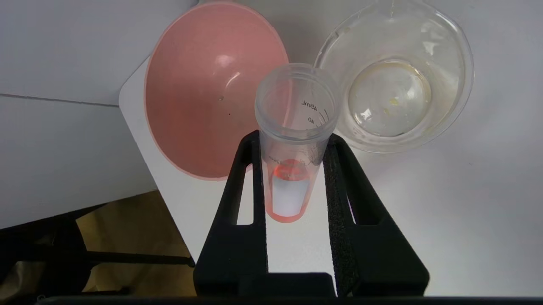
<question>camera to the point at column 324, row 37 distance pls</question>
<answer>264 millimeters</answer>
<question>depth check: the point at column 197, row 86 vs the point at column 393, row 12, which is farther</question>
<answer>the point at column 197, row 86</answer>
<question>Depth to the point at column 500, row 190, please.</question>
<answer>215 millimeters</answer>
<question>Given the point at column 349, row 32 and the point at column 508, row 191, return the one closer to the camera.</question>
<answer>the point at column 349, row 32</answer>
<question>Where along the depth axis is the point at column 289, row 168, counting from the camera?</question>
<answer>118 millimeters</answer>
